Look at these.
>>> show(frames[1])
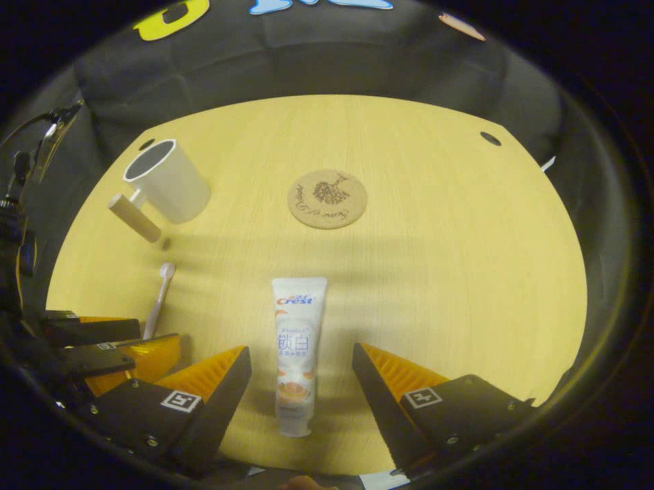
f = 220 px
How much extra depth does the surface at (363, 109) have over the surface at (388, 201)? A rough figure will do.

About 12 centimetres

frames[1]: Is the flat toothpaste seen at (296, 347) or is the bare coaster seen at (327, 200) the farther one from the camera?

The bare coaster

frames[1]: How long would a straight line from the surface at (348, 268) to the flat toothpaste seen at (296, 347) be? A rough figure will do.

About 9 centimetres

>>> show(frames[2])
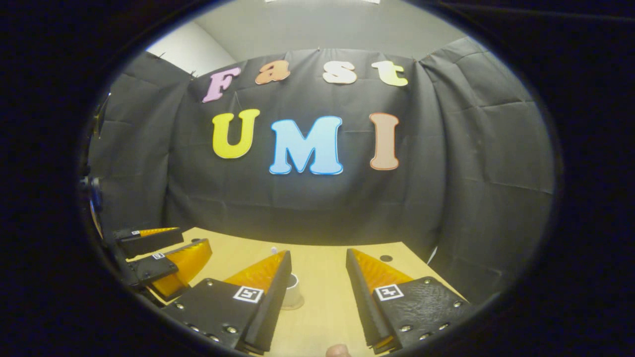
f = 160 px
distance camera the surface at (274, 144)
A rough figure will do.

About 71 centimetres

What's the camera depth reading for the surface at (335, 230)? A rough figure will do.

About 69 centimetres

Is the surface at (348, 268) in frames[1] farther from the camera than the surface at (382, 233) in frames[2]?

No

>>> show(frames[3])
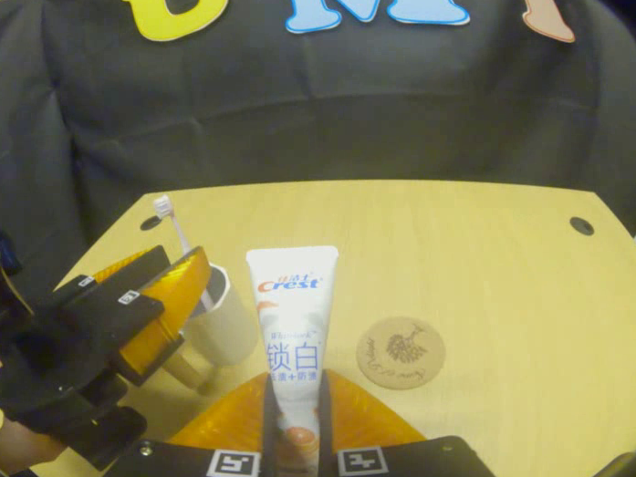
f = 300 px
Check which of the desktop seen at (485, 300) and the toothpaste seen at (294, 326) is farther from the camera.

The desktop

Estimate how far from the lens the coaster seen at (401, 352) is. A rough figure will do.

About 26 centimetres

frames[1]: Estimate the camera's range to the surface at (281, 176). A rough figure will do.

About 26 centimetres

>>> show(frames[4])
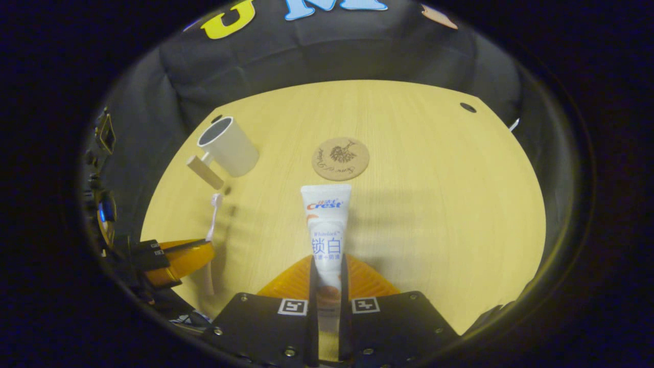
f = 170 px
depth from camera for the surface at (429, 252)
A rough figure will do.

About 16 centimetres

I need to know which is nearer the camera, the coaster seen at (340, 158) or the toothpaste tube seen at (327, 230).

The toothpaste tube

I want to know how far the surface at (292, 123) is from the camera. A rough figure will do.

About 32 centimetres

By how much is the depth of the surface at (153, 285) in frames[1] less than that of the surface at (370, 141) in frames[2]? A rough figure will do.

47 centimetres

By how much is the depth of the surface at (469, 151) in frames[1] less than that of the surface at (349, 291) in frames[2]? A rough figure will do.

6 centimetres

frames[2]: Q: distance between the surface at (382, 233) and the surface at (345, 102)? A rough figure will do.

About 73 centimetres

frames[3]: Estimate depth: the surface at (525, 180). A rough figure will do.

About 49 centimetres

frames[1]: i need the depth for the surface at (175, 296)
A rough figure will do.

About 19 centimetres

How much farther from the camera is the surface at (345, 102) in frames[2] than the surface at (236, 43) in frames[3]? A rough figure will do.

22 centimetres

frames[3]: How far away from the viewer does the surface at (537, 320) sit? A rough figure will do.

About 25 centimetres

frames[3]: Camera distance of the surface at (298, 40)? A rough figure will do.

About 44 centimetres

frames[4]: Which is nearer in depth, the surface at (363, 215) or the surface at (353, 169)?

The surface at (363, 215)

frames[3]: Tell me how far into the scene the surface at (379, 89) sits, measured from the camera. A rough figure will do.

About 48 centimetres

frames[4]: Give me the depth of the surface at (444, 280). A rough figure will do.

About 13 centimetres

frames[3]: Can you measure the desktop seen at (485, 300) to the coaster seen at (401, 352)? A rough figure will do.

About 13 centimetres

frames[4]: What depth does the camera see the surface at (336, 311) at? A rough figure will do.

About 10 centimetres

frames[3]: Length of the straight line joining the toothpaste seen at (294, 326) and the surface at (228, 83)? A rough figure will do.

About 61 centimetres

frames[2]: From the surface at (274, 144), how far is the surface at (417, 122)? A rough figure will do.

About 72 centimetres

